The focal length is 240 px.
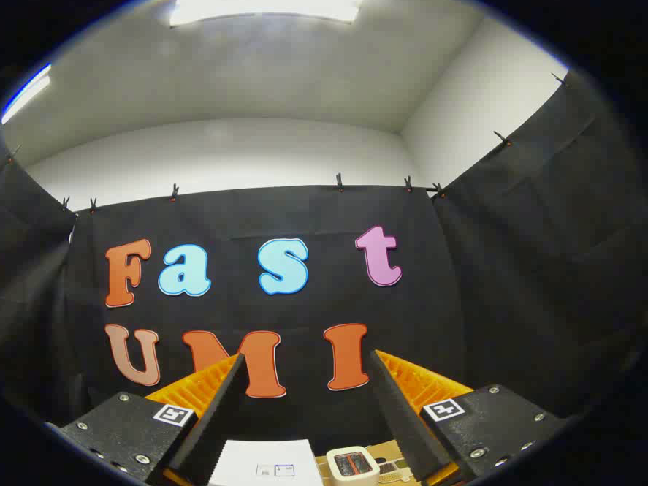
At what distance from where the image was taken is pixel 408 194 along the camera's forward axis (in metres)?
1.134

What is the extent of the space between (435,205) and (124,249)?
1.516 m

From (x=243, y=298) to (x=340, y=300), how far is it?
1.088 feet

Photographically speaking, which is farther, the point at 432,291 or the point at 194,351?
the point at 432,291

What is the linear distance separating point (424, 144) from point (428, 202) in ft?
4.858

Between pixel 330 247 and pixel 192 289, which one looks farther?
pixel 330 247

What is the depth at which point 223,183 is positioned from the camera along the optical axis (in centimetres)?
178.7

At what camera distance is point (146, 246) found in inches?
30.89

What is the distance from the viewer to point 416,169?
7.720 ft

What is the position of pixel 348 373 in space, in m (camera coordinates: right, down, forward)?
(0.092, 0.493, 0.685)

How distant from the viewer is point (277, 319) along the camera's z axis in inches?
28.88

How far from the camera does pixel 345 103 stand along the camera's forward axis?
2.137 meters

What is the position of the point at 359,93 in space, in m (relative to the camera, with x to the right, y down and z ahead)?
(0.401, -1.778, 2.007)

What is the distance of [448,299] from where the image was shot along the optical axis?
2.827ft

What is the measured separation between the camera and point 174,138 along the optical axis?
1.842 m

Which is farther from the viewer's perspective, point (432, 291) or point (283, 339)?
point (432, 291)

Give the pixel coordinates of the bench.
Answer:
(392, 452)

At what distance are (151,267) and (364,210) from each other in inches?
36.11
